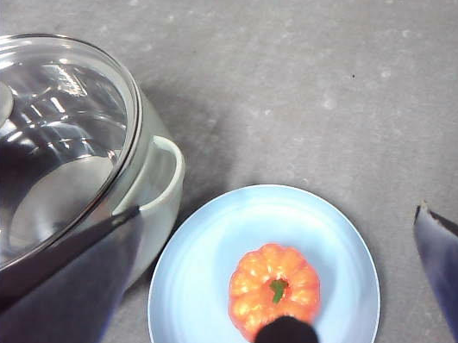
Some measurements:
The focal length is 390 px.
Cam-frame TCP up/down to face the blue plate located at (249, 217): down
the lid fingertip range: 34.0 cm
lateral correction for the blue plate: left
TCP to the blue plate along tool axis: 22.4 cm
